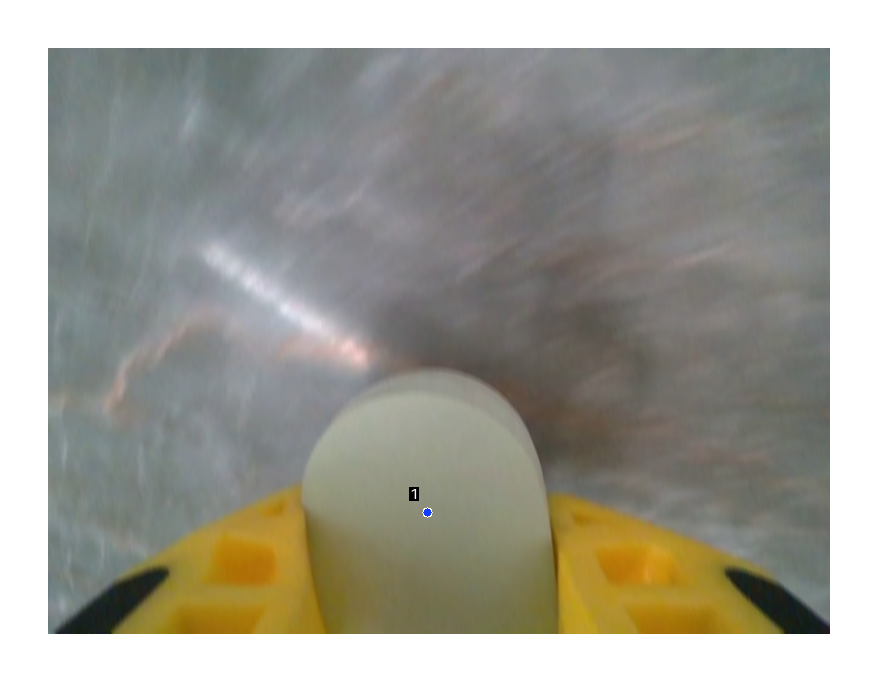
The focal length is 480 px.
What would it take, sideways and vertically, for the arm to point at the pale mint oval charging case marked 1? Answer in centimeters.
0.3 centimetres left, then 1.4 centimetres up.
